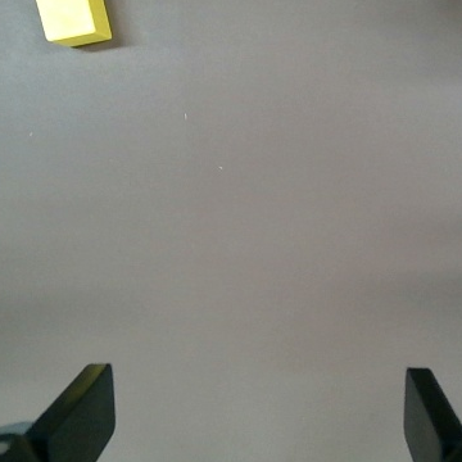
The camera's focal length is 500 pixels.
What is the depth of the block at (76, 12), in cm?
47.7
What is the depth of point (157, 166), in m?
0.556
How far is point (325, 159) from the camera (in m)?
0.556
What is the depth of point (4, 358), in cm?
60.0
